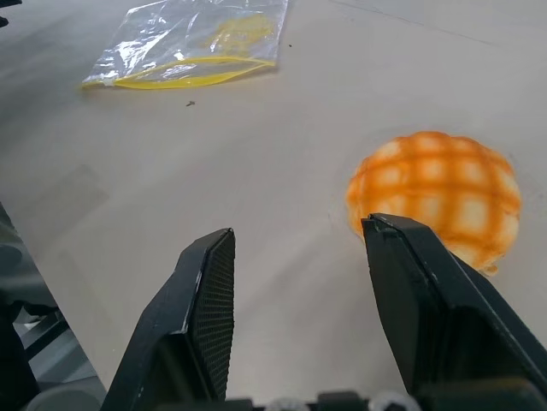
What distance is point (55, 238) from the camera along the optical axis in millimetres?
246

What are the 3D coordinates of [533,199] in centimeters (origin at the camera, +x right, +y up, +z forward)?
(14.5, 0.2, 18.4)

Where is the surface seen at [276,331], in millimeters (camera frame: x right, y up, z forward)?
(4, -62, 164)

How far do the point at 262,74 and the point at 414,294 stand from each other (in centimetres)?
27.7

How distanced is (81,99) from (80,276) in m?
0.208

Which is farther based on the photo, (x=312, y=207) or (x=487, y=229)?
(x=312, y=207)

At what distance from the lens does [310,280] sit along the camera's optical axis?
0.603ft

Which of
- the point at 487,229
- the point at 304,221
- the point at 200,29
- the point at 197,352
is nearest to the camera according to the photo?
the point at 197,352

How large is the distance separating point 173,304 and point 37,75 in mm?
444

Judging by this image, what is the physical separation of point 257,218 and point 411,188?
9.2cm

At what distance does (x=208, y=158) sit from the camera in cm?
25.8

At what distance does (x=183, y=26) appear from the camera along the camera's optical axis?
14.93 inches

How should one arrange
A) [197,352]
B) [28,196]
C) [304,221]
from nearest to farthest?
[197,352]
[304,221]
[28,196]

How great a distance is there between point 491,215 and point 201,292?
15.3cm

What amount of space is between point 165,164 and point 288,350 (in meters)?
0.173

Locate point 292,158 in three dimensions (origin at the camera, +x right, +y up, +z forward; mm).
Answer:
(17, 31, 240)

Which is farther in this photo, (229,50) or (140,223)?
(229,50)

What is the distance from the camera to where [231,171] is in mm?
245

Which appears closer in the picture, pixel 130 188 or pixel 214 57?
pixel 130 188

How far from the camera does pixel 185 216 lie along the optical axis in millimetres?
230

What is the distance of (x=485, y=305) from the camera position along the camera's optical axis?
6.1 centimetres

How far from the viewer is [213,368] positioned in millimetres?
69

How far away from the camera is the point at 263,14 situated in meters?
0.358
